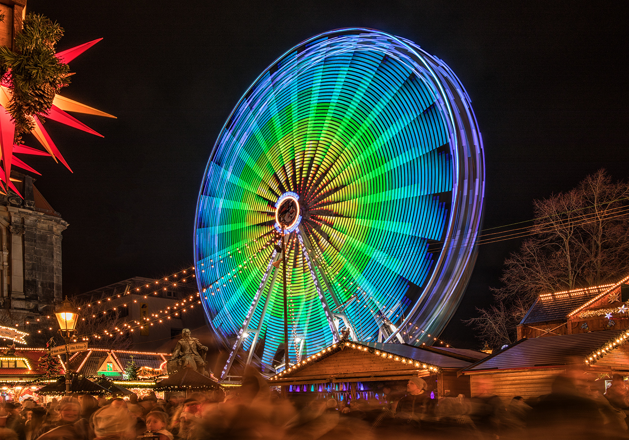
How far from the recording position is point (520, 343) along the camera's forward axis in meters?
16.8

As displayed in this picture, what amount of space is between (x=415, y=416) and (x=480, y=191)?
1235cm

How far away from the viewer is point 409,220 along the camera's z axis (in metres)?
19.0

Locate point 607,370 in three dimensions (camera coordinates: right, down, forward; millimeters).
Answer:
(7140, 3659, 14883)

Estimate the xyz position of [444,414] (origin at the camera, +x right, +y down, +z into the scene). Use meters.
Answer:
(1.18, 1.77, 5.54)

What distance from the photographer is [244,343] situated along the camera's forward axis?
77.2 ft

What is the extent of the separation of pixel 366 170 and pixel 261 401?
16.9 meters

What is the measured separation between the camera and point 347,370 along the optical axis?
17.6 meters

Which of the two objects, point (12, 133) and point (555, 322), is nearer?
point (12, 133)

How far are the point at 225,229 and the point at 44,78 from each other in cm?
2071

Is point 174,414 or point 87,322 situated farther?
point 87,322

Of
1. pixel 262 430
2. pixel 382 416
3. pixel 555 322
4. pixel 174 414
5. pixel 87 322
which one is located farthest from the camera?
pixel 87 322

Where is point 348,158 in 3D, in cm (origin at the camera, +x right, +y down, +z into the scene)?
(121, -219, 2166)

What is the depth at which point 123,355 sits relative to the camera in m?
27.0

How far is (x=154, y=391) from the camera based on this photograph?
16.6 metres

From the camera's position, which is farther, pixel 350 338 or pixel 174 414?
pixel 350 338

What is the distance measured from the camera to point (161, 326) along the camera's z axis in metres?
52.4

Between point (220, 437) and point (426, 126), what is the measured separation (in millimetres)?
16014

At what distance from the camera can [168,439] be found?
5219 millimetres

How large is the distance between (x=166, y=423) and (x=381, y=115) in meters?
16.1

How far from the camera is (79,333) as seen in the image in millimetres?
41062

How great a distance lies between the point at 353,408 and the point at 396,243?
11.0 m

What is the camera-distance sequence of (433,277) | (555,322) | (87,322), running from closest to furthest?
(433,277) → (555,322) → (87,322)
